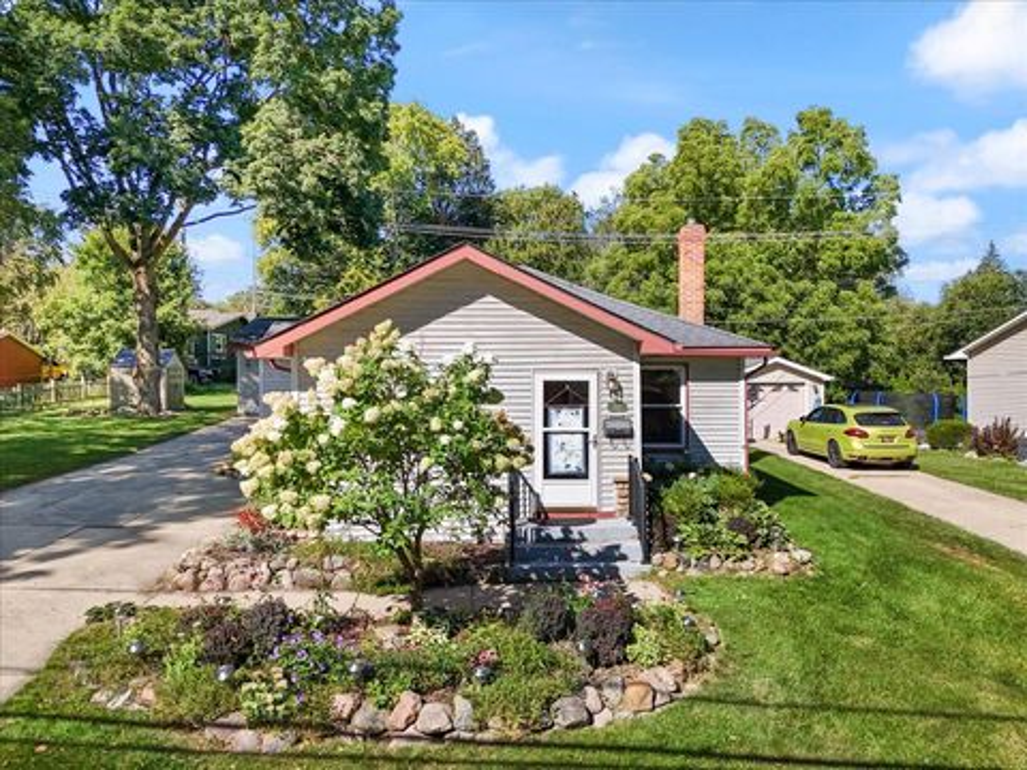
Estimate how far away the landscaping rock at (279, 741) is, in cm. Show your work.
Edge pixels: (261, 743), (297, 739)
Real size: about 29.7 cm
Size in the image = sqrt((297 - 261)^2 + (743 - 739)^2) = 36 px
Focal length: about 790 px
Distance = focal length * real size / size in the image = 790 * 29.7 / 36 = 651.8 cm
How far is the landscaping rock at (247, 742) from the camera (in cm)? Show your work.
Edge pixels: (227, 741), (262, 740)
Real size: about 29.2 cm
Size in the image = sqrt((262 - 227)^2 + (741 - 740)^2) = 35 px
Distance = focal length * real size / size in the image = 790 * 29.2 / 35 = 659.1 cm
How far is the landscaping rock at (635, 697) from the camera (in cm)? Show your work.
Edge pixels: (620, 701), (654, 701)
Real size: about 30.7 cm
Size in the image = 654 - 620 = 34 px
Distance = focal length * real size / size in the image = 790 * 30.7 / 34 = 713.3 cm
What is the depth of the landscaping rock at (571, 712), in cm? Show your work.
Edge pixels: (550, 714), (591, 714)
Real size: about 35.6 cm
Size in the image = 591 - 550 = 41 px
Distance = focal length * real size / size in the image = 790 * 35.6 / 41 = 686.0 cm
